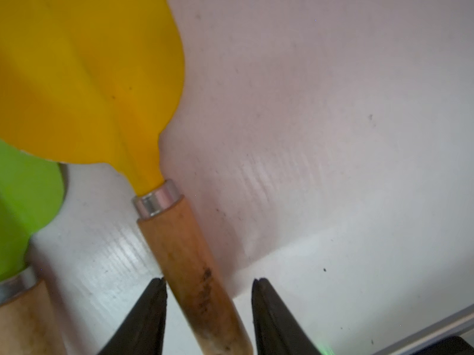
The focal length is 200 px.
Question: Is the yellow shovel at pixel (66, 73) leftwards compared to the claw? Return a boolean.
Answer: True

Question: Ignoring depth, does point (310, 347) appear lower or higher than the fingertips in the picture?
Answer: Lower.

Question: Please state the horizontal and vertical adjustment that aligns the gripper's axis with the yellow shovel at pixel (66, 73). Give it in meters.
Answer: Left: 0.052 meters, up: 0.087 meters.

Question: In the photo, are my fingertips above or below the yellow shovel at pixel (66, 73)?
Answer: Below.

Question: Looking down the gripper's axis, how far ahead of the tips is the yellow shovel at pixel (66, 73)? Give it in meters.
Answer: ~0.014 meters.

